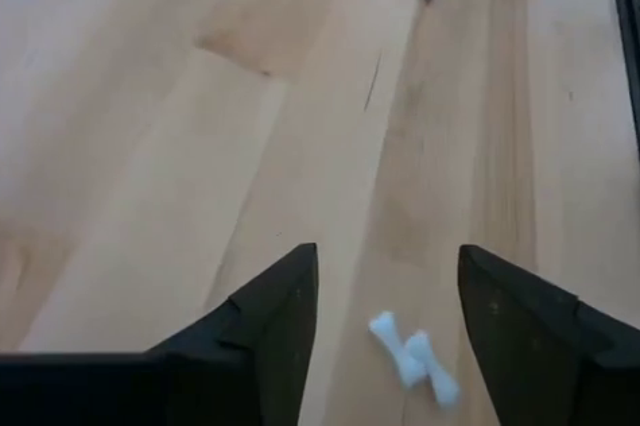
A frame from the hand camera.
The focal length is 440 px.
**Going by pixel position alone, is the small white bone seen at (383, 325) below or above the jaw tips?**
below

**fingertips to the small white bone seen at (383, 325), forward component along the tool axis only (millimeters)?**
32

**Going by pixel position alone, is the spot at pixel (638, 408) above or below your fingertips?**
below

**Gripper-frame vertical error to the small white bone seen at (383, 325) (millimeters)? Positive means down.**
+43

